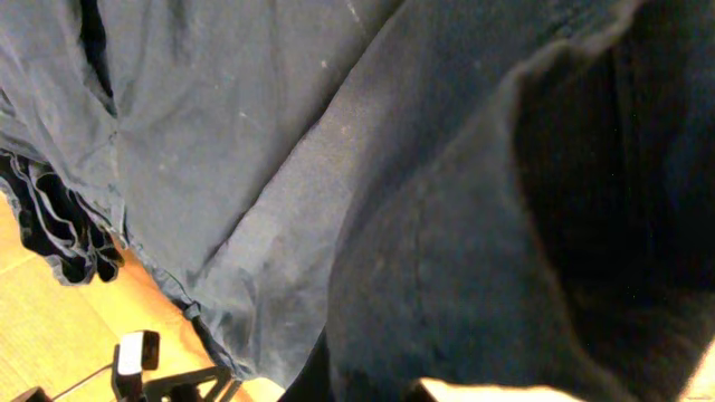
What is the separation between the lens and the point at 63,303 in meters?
0.86

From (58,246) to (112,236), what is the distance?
6.6cm

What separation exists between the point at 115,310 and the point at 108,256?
0.998 feet

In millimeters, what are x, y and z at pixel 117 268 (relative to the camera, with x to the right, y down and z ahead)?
(-335, 98, 510)

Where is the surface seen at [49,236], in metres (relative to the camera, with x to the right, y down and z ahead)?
(-0.393, 0.048, 0.463)

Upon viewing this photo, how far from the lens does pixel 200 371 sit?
0.37m

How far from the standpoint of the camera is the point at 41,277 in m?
0.86

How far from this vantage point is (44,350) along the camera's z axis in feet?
2.67

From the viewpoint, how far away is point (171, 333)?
1.781 ft

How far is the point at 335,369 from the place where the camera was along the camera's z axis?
0.208 ft

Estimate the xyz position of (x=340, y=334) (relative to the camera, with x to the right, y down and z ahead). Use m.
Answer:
(-0.003, 0.029, 0.077)

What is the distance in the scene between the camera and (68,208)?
1.479ft

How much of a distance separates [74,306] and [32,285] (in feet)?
0.33

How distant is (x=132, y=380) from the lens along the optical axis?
0.37 metres

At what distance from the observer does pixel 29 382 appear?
0.79m
